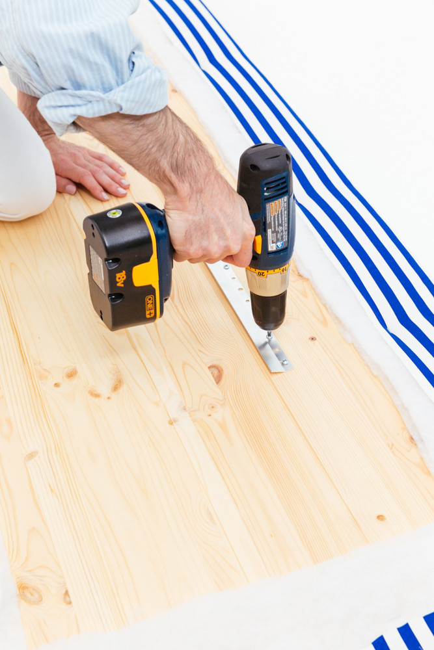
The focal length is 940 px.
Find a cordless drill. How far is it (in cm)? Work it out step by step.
Location: (149, 249)
Edge pixels: (89, 282), (294, 214)
Span in the image = sqrt((294 - 89)**2 + (282 - 214)**2) = 216 px
Physical span ~ 23.3 cm
Depth = focal length * physical span / span in the image = 940 * 23.3 / 216 = 101.4 cm
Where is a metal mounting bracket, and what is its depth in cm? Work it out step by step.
Location: (246, 318)
Edge pixels: (215, 263), (283, 371)
Span in the image = sqrt((283 - 215)**2 + (371 - 263)**2) = 128 px
Physical span ~ 16.3 cm
Depth = focal length * physical span / span in the image = 940 * 16.3 / 128 = 119.7 cm
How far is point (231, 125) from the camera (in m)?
1.501
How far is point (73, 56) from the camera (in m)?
0.886
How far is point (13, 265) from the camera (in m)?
1.247
